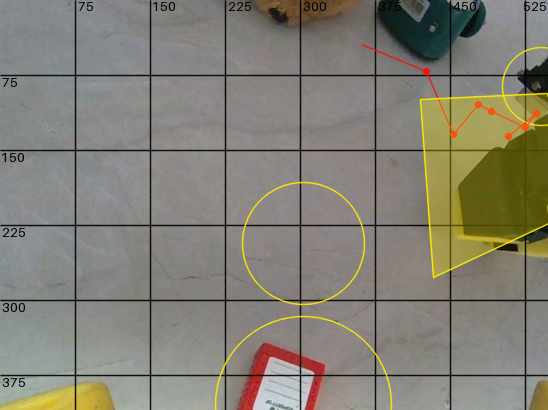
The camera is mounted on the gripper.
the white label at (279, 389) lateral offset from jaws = 2 cm to the left
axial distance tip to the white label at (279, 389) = 10 cm
